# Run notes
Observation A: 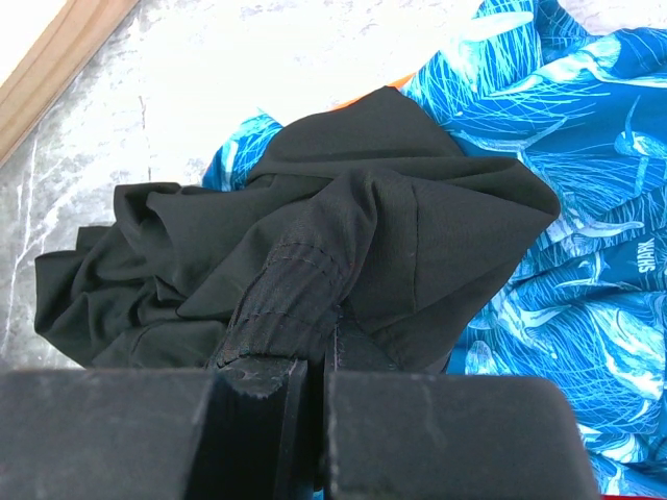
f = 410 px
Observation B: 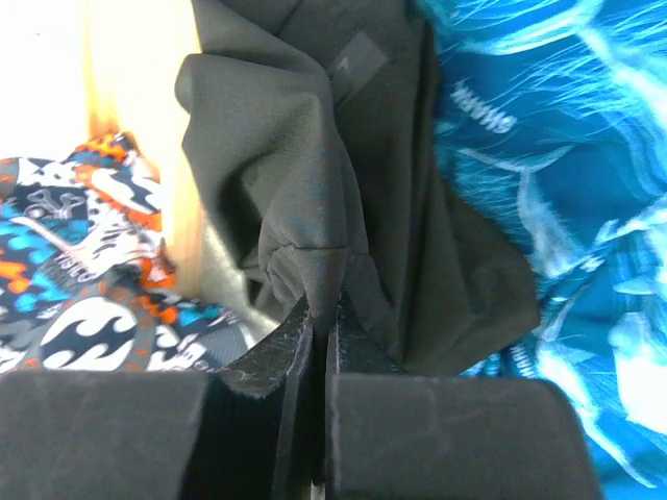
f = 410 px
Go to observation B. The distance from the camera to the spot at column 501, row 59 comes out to 5.1in.
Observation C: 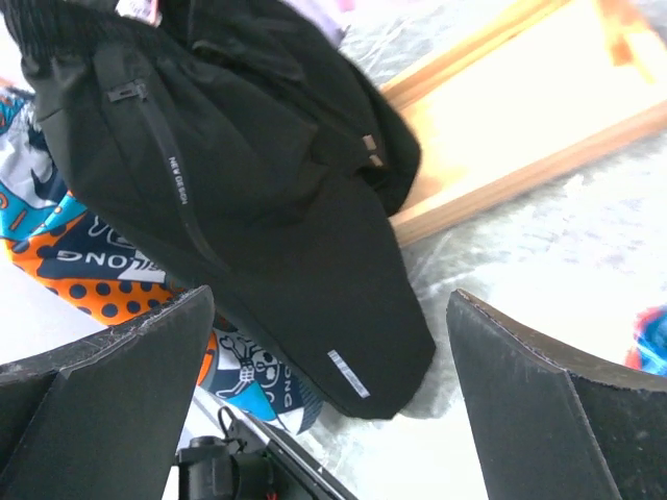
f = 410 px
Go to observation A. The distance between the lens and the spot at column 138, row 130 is 14.4in.
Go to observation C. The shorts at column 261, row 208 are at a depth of 14.1in.
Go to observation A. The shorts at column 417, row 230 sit 6.2in from the camera.
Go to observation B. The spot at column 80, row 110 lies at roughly 22.8in from the camera.
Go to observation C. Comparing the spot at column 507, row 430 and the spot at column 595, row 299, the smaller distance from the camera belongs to the spot at column 507, row 430.
